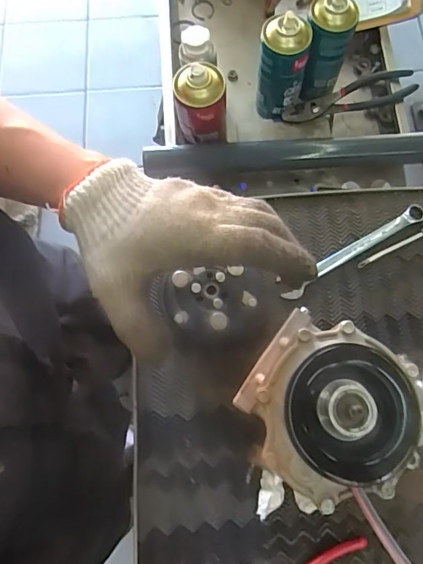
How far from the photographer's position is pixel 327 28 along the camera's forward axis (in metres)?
0.54

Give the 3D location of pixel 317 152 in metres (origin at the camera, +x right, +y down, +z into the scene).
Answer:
(0.141, -0.173, 0.598)

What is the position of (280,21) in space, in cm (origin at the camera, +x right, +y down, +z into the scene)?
(8.3, -31.4, 52.6)

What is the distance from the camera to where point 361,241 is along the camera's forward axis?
21.41 inches

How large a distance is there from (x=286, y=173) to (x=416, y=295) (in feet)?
0.86

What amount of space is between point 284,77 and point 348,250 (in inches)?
9.50

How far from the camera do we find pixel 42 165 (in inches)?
12.73

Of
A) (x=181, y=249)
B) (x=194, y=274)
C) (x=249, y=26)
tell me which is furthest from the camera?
(x=249, y=26)

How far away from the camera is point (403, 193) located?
0.57m

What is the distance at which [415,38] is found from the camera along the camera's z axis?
5.163ft

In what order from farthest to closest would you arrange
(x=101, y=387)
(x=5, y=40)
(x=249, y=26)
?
(x=5, y=40) > (x=249, y=26) > (x=101, y=387)

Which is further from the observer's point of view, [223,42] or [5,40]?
[5,40]

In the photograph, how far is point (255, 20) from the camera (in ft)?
2.33

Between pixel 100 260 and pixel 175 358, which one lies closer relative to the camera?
pixel 100 260

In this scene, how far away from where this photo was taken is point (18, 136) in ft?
1.06

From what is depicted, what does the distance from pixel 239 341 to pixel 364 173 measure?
0.32 meters

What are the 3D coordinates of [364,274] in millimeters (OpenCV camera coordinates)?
(182, -9, 544)

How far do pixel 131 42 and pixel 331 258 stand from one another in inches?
54.87

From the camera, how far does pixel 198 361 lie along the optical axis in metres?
0.53

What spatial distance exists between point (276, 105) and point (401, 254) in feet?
0.91

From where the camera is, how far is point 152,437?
20.53 inches

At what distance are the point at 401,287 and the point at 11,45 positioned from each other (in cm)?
161.8

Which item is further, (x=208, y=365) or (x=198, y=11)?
(x=198, y=11)
